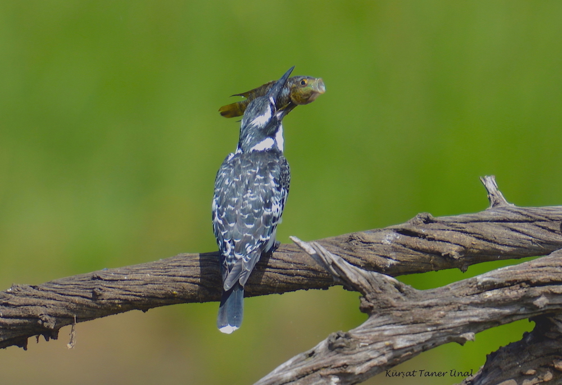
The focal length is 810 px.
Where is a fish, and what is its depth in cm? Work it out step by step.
Location: (286, 98)
Edges: (218, 109), (325, 86)
Size in pixels = sqrt((325 - 218)^2 + (109 - 86)^2) = 109 px
Actual size: about 9.5 cm
Depth = focal length * actual size / size in pixels = 810 * 9.5 / 109 = 70.6 cm
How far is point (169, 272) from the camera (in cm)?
60.6
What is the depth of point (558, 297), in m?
0.54
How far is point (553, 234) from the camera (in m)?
0.61
